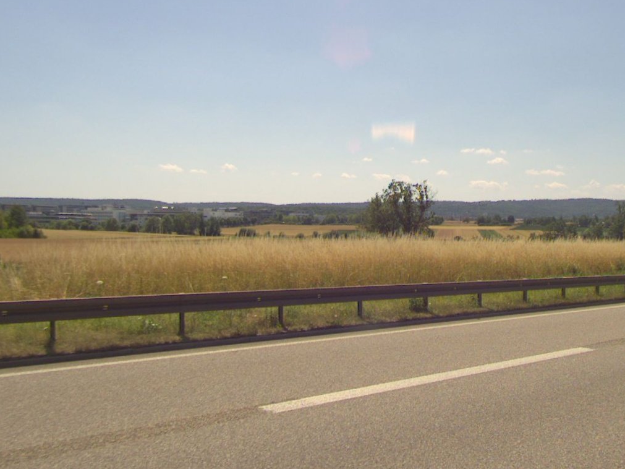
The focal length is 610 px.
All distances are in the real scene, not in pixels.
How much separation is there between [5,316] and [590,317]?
11.7 meters

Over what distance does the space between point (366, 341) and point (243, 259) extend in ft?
17.9

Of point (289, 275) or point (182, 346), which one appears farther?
point (289, 275)

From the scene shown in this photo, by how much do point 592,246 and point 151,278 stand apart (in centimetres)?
1866

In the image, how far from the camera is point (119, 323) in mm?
10263

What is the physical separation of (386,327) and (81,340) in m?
5.52

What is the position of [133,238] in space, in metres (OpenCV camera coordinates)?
(-3.97, 0.09, 14.08)

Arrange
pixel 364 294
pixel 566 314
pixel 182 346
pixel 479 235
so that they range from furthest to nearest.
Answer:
pixel 479 235
pixel 566 314
pixel 364 294
pixel 182 346

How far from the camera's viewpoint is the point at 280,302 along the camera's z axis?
11.1 metres

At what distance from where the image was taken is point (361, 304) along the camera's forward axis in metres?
12.8

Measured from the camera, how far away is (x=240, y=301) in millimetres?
10666

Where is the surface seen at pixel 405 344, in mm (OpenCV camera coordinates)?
(1503, 1709, 9757)

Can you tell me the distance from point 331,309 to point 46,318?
219 inches

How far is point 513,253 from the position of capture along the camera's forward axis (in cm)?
2084

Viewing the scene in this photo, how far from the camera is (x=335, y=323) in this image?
11.7m

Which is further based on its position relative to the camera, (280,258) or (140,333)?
(280,258)

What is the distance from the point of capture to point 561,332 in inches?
435

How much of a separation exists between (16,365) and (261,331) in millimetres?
3898

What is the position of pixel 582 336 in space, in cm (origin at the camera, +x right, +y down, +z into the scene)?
(475, 173, 1046)

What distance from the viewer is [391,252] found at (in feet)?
59.3

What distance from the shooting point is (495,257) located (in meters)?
20.5

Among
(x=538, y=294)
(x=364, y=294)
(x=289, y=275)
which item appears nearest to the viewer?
(x=364, y=294)
